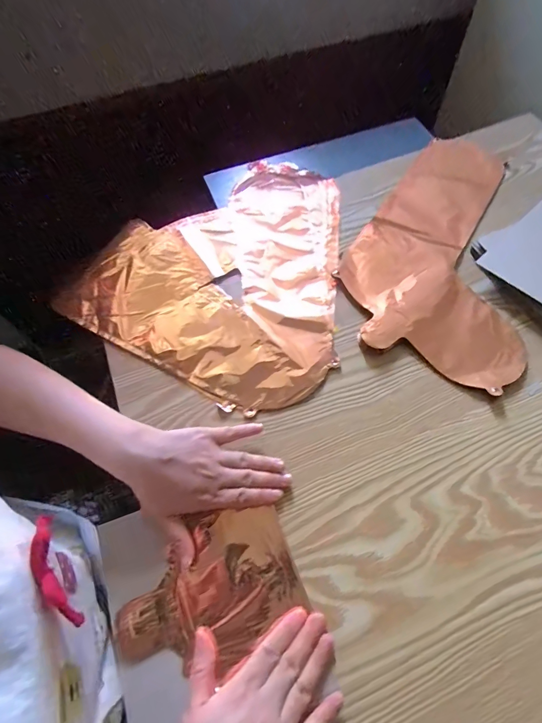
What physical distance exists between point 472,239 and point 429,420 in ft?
0.924

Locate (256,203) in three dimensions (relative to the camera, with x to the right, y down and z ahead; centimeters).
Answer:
(-2.1, -23.5, 55.0)

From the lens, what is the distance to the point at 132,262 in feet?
1.636

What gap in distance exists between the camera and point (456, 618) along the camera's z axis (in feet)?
1.052

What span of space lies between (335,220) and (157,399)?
0.353 meters

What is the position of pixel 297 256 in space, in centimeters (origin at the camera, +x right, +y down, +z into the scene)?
(3.6, -14.4, 50.4)

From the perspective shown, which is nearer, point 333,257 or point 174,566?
point 174,566

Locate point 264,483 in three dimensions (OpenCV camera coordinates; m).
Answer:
(-0.007, 0.120, 0.363)

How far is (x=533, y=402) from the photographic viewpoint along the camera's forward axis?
1.327 ft

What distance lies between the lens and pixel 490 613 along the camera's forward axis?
32.2 cm

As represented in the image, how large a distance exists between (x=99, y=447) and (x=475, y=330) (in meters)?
0.433

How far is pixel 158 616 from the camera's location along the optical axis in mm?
322

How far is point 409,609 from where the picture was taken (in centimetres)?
32.4

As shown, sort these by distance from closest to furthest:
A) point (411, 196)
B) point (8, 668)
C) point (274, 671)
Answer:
point (8, 668) → point (274, 671) → point (411, 196)

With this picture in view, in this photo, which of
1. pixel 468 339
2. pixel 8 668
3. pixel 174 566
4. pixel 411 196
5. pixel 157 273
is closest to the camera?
pixel 8 668

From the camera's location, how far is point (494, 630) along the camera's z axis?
31.7 cm

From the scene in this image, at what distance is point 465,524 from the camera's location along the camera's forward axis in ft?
1.163

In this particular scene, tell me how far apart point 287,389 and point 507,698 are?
0.317 metres

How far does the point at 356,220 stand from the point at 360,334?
7.82 inches

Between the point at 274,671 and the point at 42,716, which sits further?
the point at 274,671

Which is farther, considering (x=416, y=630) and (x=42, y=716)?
(x=416, y=630)

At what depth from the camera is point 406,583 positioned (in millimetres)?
333

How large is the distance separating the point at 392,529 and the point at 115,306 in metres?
0.413
